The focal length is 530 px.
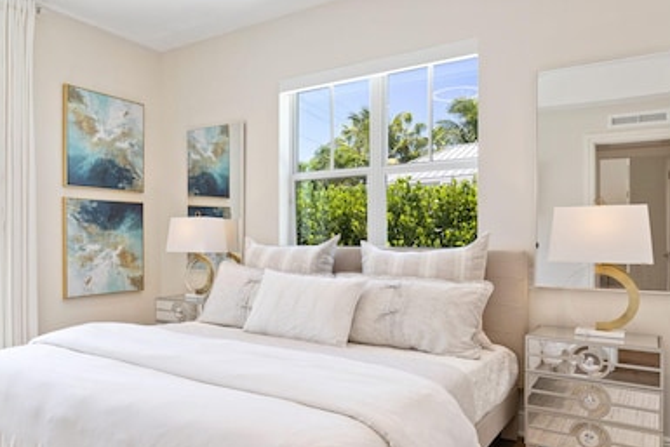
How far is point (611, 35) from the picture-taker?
10.2ft

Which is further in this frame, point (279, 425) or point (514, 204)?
point (514, 204)

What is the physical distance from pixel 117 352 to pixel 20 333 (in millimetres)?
1684

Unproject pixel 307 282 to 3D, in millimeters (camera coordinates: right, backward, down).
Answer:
(-170, -3048, 341)

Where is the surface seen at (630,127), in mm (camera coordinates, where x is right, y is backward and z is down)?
(1488, -3039, -485)

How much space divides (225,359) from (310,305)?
84 cm

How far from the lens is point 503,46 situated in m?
3.37

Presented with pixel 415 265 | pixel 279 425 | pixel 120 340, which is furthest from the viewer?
pixel 415 265

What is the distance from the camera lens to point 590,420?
8.85 feet

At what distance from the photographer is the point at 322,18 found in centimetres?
396

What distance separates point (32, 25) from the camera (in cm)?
351

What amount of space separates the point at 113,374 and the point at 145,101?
3.19m

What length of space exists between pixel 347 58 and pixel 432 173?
101 centimetres

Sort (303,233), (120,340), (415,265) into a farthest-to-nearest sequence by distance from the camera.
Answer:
(303,233) > (415,265) > (120,340)

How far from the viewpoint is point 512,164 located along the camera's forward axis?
130 inches

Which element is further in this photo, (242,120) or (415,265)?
(242,120)

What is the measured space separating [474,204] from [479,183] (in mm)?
171

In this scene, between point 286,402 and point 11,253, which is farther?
point 11,253

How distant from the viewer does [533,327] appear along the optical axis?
126 inches

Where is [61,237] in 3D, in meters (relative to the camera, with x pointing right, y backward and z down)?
(-2.08, -3.78, 0.10)

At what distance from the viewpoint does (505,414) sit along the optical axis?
2967 mm

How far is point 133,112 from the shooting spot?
4.37 metres

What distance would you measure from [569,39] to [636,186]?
0.88m
